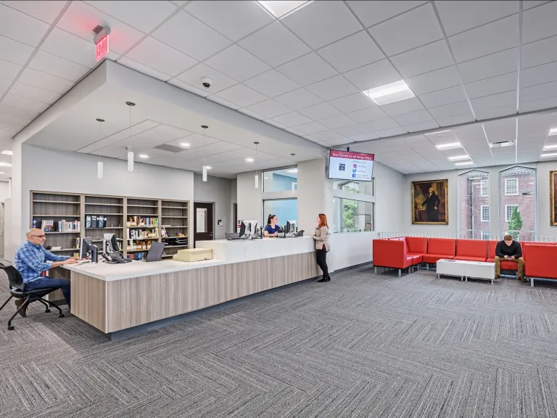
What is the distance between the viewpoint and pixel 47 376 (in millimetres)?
2926

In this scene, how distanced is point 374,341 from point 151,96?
4.18m

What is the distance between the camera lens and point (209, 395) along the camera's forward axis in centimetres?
262

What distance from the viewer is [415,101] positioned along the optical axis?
4.99 metres

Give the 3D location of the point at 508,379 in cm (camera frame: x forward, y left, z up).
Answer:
(286, -211, -157)

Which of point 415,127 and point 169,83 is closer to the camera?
point 169,83

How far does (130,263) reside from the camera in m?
4.73

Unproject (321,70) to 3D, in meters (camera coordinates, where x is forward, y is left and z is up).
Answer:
(3.91, -0.54, 1.75)

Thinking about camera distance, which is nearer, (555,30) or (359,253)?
(555,30)

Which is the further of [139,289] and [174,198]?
[174,198]

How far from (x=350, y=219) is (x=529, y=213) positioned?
6.33 meters

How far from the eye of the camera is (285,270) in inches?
254

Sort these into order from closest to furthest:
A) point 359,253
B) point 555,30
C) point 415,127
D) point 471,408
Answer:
1. point 471,408
2. point 555,30
3. point 415,127
4. point 359,253

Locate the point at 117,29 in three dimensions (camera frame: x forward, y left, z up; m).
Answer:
(3.06, 1.58, 1.76)

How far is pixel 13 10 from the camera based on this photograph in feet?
9.14

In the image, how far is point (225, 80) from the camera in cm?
416

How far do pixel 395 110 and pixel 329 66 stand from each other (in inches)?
82.0

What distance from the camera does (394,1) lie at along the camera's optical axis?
269 centimetres

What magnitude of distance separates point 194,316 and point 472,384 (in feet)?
11.6

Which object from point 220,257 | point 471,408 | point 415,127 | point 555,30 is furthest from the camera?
point 415,127

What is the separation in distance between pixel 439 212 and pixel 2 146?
1362cm

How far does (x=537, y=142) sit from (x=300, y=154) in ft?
19.0

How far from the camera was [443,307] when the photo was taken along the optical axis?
5184mm
